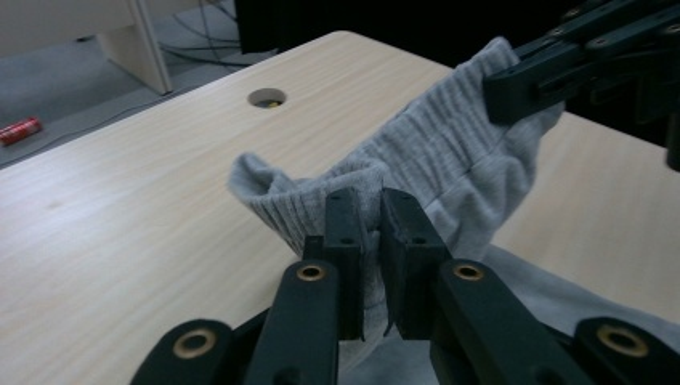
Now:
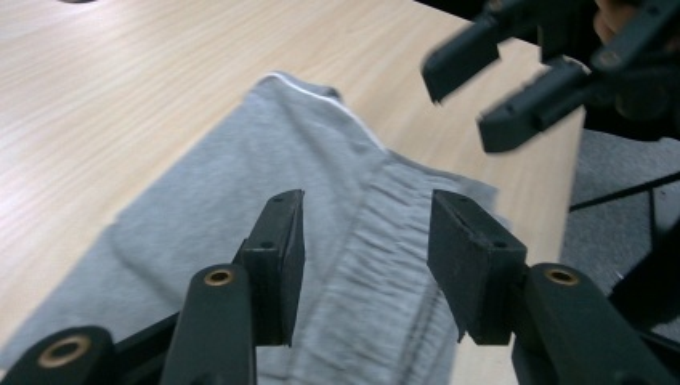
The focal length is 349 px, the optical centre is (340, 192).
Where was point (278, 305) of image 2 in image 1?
on the gripper
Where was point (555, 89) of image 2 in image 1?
moved
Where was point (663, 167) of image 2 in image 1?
out of view
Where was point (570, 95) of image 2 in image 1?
moved
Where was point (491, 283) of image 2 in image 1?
on the gripper
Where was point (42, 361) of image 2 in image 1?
on the gripper
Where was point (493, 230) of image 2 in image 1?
on the gripper
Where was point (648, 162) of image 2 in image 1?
out of view
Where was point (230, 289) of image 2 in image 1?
on the gripper
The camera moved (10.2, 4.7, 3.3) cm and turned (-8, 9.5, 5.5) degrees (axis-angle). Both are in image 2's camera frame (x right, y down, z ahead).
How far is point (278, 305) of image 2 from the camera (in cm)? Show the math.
Match in image 1: it moves with the camera, so can't triangulate
Depth ≈ 7.4 cm
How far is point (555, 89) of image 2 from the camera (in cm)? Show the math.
Match in image 1: it moved, so can't triangulate
Depth ≈ 12.5 cm
